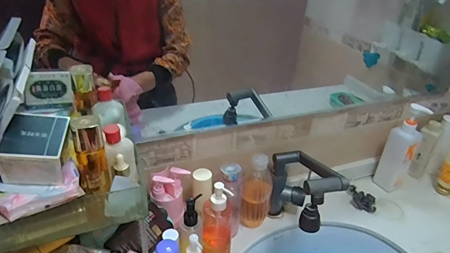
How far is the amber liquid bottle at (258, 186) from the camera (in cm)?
75.6
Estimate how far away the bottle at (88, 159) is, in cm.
48.8
